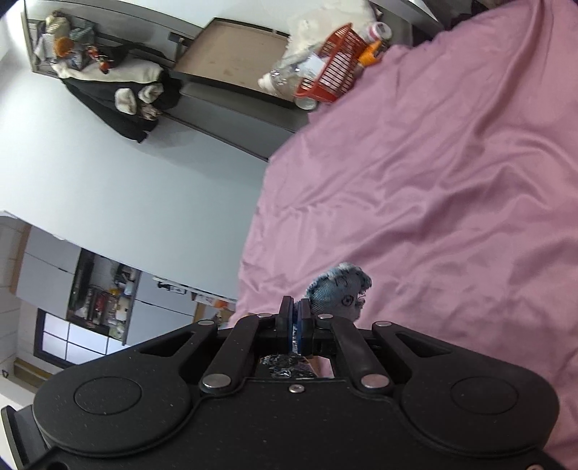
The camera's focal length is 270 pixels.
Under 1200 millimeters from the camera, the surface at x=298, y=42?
yes
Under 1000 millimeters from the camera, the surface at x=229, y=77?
yes
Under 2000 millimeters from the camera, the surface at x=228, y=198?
yes
